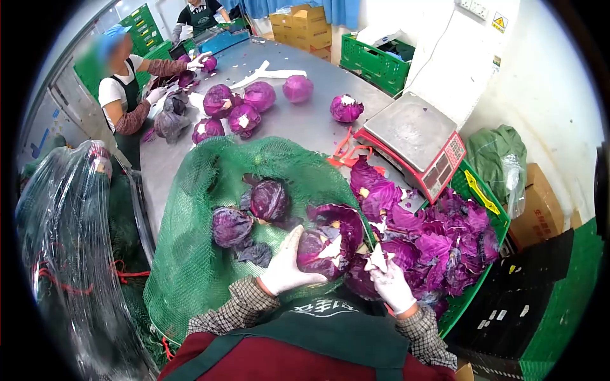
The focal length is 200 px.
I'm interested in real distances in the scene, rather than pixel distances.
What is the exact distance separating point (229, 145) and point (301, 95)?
13.80 inches

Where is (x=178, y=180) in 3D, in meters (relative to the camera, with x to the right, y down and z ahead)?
(-0.395, -0.034, 0.477)

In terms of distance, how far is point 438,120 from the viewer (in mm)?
521

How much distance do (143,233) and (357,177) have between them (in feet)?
2.505

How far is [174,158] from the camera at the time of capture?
2.245 ft

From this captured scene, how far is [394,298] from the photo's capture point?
31.0 centimetres

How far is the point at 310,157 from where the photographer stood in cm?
46.5

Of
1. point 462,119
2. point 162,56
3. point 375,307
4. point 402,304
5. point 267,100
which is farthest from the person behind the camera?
point 162,56

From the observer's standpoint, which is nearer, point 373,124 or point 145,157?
point 373,124

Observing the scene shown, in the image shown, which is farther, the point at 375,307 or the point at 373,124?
the point at 373,124

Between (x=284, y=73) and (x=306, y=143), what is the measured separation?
45.8 centimetres

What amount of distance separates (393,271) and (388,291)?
0.041m

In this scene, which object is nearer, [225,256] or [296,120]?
[225,256]

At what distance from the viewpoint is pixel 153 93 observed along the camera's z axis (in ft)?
2.344

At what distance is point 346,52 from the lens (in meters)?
1.271

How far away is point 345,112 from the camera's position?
1.971 ft

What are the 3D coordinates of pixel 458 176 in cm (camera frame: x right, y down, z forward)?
(68.9, -7.4, 72.3)

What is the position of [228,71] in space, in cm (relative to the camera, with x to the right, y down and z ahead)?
(-51.2, -74.3, 94.7)

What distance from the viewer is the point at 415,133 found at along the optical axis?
50.7 centimetres

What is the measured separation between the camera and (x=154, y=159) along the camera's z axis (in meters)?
0.695

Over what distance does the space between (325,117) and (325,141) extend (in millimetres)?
115

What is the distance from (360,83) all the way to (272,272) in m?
0.833

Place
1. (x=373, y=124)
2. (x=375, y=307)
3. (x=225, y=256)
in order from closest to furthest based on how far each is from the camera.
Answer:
1. (x=375, y=307)
2. (x=225, y=256)
3. (x=373, y=124)
